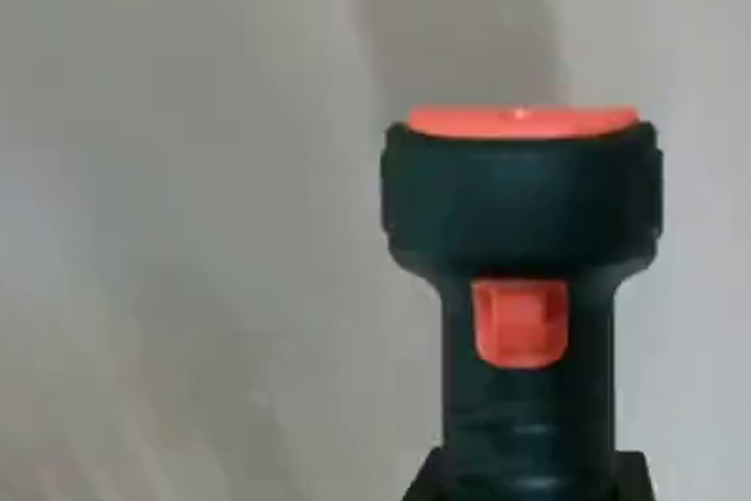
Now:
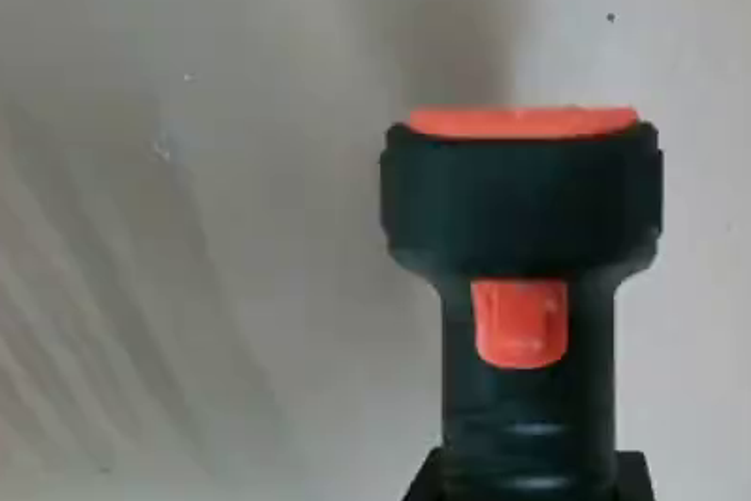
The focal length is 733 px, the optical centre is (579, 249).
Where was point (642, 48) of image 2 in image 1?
[689, 302]
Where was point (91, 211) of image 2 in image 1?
[193, 442]
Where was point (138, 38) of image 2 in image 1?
[245, 306]
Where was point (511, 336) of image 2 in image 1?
moved
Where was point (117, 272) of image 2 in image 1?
[211, 491]
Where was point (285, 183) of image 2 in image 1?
[364, 418]
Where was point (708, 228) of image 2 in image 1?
out of view
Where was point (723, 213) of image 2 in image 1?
out of view
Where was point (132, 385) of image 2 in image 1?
out of view
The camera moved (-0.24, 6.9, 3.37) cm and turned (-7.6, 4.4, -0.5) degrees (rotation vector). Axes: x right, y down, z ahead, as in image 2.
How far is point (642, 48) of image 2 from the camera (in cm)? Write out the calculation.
Same point in image 1: (689, 302)
Lens distortion: small
With the camera's turn undone = (689, 302) rotated by (7.6, -4.4, 0.5) degrees = (632, 205)
Disparity in y = 205 − 48 = 157 px
Pixels from centre = 205 − 249 = -44 px
Depth = (focal length × move down − pixels from centre × move ahead) ÷ disparity = (733 × 6.9 − (-44) × 3.37) ÷ 157 = (5057.7 − (-148.28)) ÷ 157 = 5205.98 ÷ 157 = 33.2 cm
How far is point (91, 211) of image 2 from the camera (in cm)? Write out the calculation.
Same point in image 1: (193, 442)
Lens distortion: small
With the camera's turn undone = (193, 442) rotated by (7.6, -4.4, 0.5) degrees = (128, 343)
Disparity in y = 343 − 211 = 132 px
Pixels from centre = 343 − 249 = 94 px
Depth = (focal length × move down − pixels from centre × move ahead) ÷ disparity = (733 × 6.9 − 94 × 3.37) ÷ 132 = (5057.7 − 316.78) ÷ 132 = 4740.92 ÷ 132 = 35.9 cm
